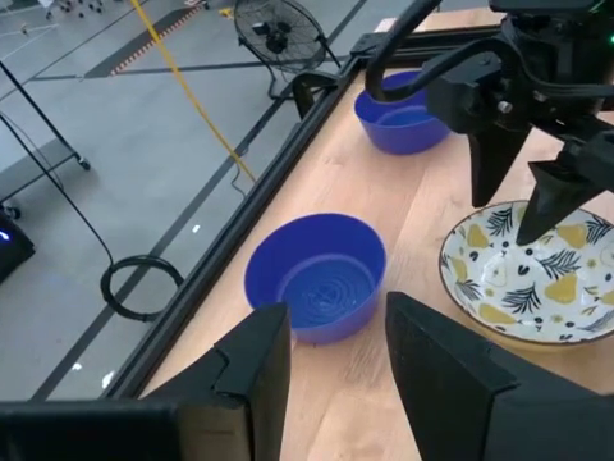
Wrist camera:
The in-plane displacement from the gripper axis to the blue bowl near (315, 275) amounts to 0.8 centimeters to the right and 11.6 centimeters down.
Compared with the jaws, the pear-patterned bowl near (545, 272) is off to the right.
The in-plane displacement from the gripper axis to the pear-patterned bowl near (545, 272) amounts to 18.1 centimeters to the right and 7.9 centimeters down.
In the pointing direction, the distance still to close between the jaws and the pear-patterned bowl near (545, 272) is 19.1 centimeters.
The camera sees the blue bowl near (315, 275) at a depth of 39.4 centimeters.
